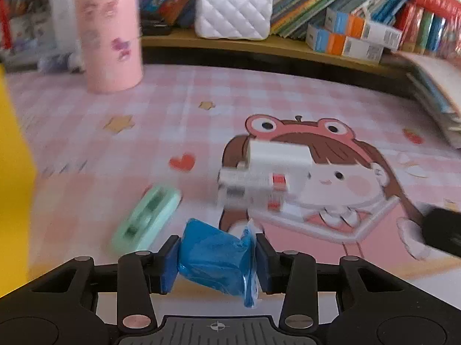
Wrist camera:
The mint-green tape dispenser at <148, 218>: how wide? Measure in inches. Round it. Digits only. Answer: 1
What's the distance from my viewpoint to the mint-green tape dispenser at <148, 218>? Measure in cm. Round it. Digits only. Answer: 19
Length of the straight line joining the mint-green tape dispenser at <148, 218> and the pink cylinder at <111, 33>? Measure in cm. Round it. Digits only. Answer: 25
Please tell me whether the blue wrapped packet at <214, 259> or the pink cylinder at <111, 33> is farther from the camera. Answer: pink cylinder
